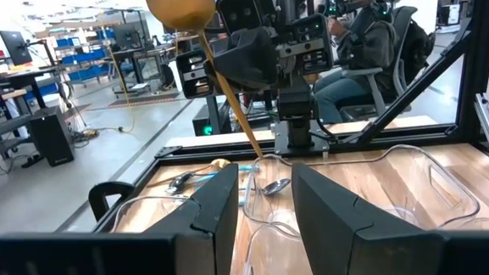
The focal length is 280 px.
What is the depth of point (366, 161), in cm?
59.0
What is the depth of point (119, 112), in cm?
471.7
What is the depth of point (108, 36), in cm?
520.7
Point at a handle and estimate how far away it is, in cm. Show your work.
Position in the image: (109, 188)
Edge pixels: (91, 207), (124, 182)
Apparent span = √((124 − 91)² + (207 − 182)²) = 41 px
Physical span ≈ 9.1 cm
Distance from the camera = focal length × physical span / apparent span = 280 × 9.1 / 41 = 62.1 cm
